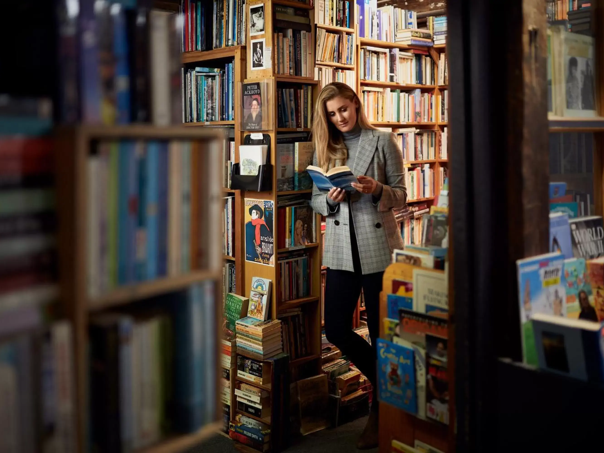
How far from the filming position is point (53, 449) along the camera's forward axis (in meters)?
1.07

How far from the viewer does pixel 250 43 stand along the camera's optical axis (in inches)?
127

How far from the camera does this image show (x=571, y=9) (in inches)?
87.6

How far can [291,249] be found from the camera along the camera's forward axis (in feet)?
10.8

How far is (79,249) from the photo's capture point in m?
1.08

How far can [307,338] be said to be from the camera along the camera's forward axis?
3481mm

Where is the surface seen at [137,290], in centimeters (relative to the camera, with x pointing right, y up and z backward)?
(-33, -13, -119)

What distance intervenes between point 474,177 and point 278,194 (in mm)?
1564

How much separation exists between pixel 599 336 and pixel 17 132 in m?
1.42

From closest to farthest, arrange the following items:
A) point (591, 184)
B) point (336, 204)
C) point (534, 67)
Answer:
1. point (534, 67)
2. point (591, 184)
3. point (336, 204)

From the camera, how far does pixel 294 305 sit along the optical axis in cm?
337

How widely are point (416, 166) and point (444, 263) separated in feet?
11.3

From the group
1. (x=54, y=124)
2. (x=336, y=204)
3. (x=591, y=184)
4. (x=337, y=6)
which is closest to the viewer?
(x=54, y=124)

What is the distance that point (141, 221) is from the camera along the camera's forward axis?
1.20 m

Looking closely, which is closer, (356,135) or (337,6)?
(356,135)

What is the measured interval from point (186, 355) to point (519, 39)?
1.25 meters

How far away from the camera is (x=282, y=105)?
10.6ft

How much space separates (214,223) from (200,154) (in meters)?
0.15

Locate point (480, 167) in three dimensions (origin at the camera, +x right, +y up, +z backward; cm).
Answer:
(51, 17, -175)

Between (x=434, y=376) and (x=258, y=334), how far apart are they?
1.35 meters

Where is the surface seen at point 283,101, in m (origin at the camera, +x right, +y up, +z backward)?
(-0.10, 0.67, -3.24)

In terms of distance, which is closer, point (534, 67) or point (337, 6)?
point (534, 67)

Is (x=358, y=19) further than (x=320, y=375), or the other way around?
(x=358, y=19)
